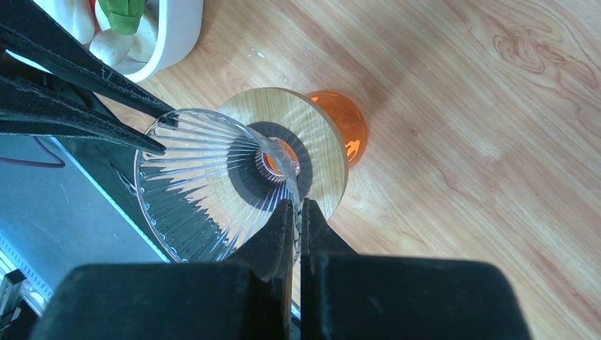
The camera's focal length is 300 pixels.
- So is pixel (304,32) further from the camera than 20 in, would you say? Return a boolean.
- false
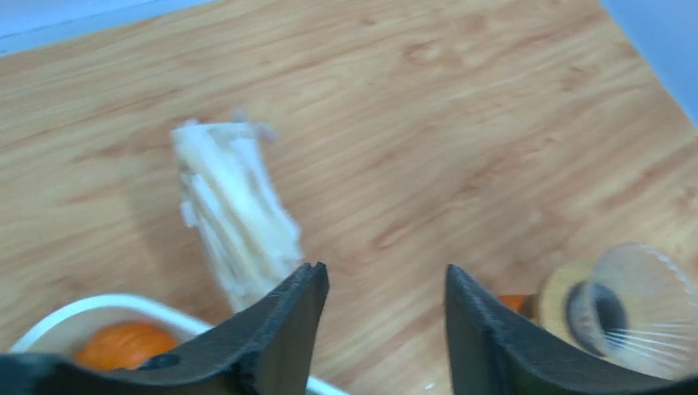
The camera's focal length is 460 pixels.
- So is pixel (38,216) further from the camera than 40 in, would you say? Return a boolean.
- false
